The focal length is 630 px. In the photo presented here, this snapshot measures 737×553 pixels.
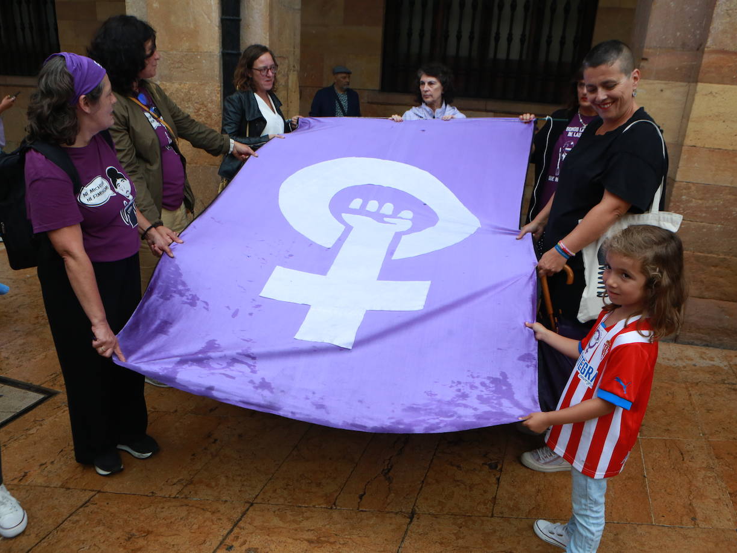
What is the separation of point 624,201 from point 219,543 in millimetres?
2027

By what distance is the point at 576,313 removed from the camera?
9.09ft

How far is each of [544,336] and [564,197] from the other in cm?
65

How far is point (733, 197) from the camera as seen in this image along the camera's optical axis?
4.17 metres

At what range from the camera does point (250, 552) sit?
7.80 feet

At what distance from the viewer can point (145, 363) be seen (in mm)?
2475

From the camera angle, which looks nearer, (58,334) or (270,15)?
(58,334)

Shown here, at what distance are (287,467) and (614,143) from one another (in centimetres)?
198

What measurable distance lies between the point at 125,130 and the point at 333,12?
5.17m

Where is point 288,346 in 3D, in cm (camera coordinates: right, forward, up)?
(-31, 247, -28)

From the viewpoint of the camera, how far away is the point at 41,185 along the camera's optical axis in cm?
222

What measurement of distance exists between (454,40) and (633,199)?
18.7 ft

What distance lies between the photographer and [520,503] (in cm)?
272

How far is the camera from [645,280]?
195cm

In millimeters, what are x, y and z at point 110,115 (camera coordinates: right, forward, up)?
(-987, 2410, 616)

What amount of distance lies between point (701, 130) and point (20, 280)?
209 inches

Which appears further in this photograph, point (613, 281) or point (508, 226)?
point (508, 226)

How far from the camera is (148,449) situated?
2.94 meters

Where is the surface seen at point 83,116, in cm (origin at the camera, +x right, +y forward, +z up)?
(-105, 232, 59)

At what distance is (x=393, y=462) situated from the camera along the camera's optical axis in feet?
9.76

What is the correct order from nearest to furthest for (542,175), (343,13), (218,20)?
(542,175), (218,20), (343,13)

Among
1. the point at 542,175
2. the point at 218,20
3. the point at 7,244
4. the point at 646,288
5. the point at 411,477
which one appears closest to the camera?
the point at 646,288

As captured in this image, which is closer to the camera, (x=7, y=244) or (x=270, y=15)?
(x=7, y=244)
